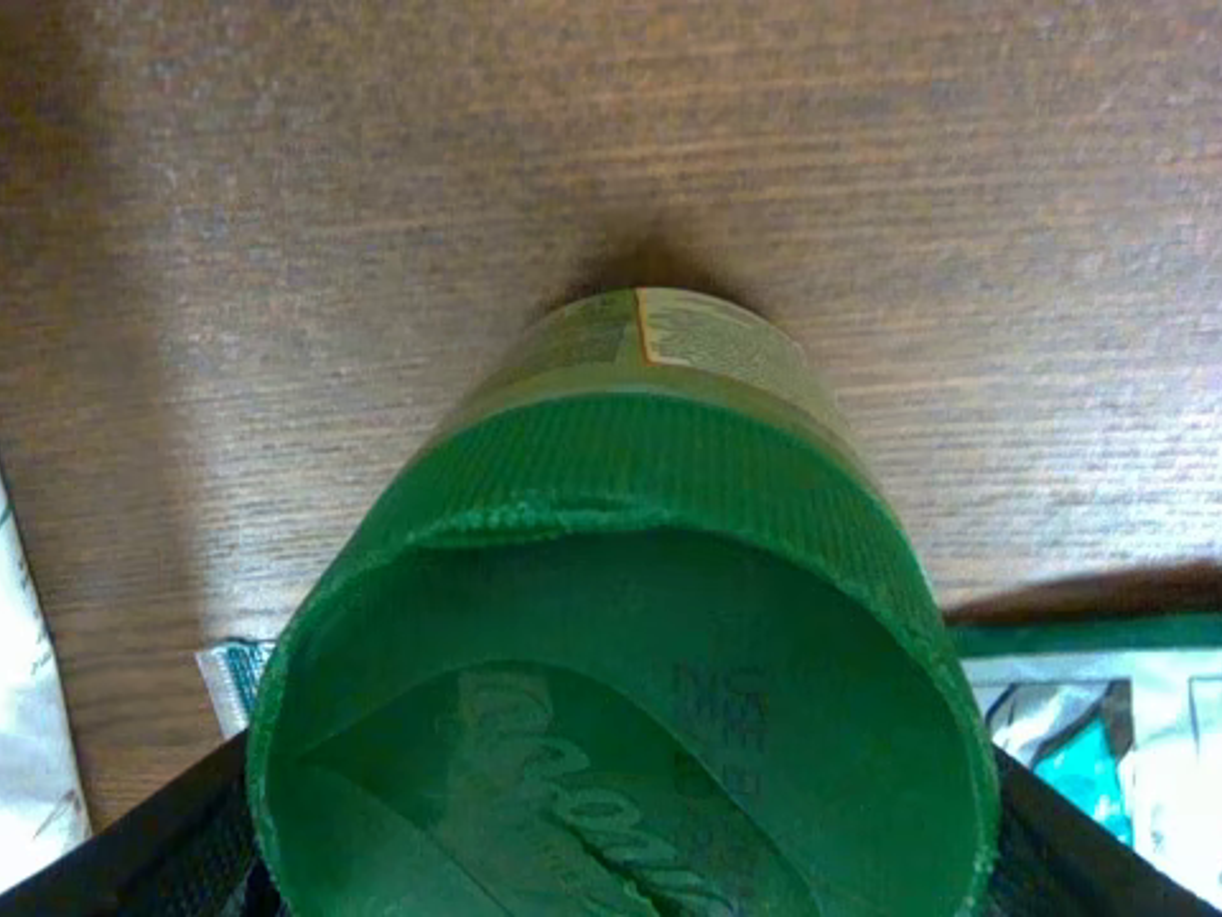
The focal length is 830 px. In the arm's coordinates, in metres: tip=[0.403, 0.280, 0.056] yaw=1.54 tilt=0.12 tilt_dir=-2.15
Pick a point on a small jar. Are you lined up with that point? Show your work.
Small jar: pixel (632, 689)
Going straight down, the gripper lands at: (596, 759)
Offset right in the picture ≈ 0.005 m
Offset up in the picture ≈ 0.016 m
Picture right, in the arm's axes = (cos(yaw), sin(yaw)) = (cos(1.54), sin(1.54)) = (0.031, 1.000)
Picture up, in the arm's axes = (-sin(yaw), cos(yaw)) = (-1.000, 0.031)
Move = offset right × picture right + offset up × picture up = 0.005 × (0.031, 1.000) + 0.016 × (-1.000, 0.031) = (-0.016, 0.005) m
Target = tip + move = (0.403, 0.280) + (-0.016, 0.005) = (0.387, 0.285) m
Length of the move = √((-0.016)² + 0.005²) = 0.017 m
Lined up (within 0.02 m)? 0.017 < 0.02, so yes
